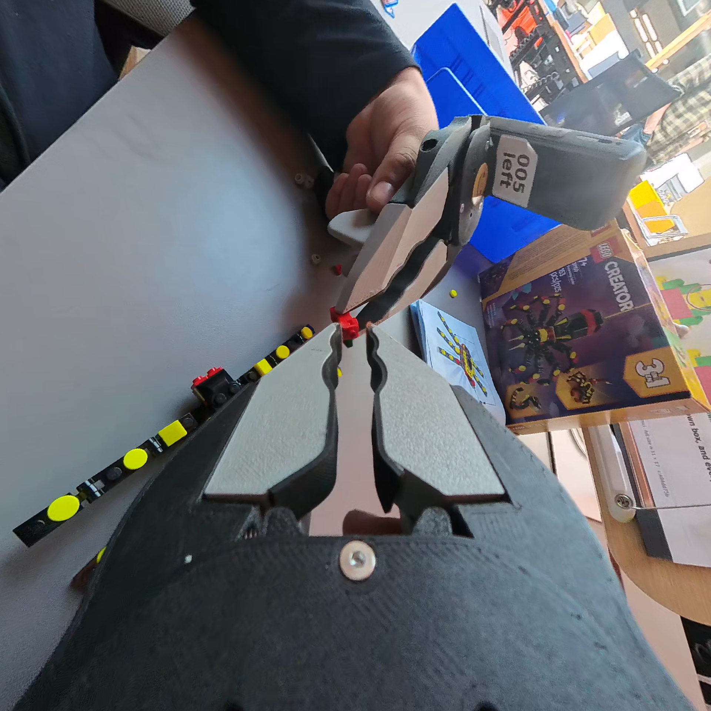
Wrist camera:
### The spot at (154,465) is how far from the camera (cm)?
14.0 cm

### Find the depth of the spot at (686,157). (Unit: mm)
3336 mm

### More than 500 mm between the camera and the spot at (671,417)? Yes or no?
No

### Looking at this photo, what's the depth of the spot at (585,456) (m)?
0.385 m

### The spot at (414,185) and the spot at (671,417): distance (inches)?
12.2 in

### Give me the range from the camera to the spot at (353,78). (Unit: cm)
22.3 cm

